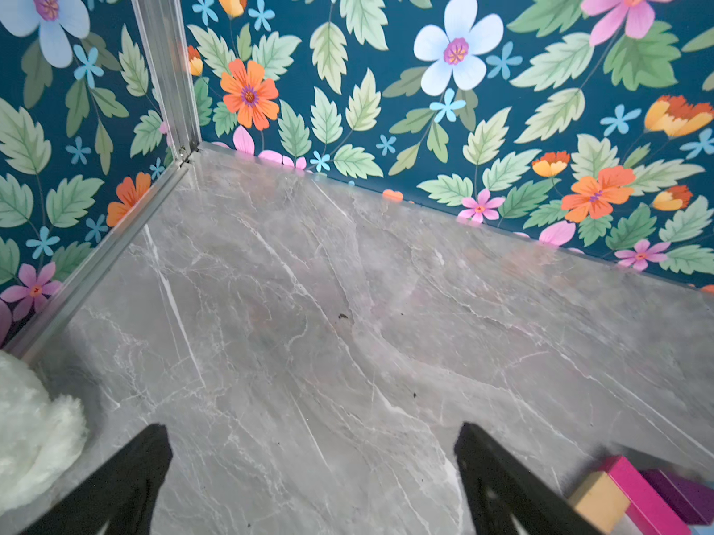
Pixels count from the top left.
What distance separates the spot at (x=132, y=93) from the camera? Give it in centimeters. ~35.1 cm
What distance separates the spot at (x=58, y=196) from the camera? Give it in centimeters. ~28.8 cm
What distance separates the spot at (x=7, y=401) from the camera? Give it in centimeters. ~16.5 cm
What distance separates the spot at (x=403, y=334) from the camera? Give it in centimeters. ~34.1 cm
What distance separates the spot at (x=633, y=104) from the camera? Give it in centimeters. ~36.9 cm
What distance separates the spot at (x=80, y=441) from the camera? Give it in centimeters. ~19.5 cm
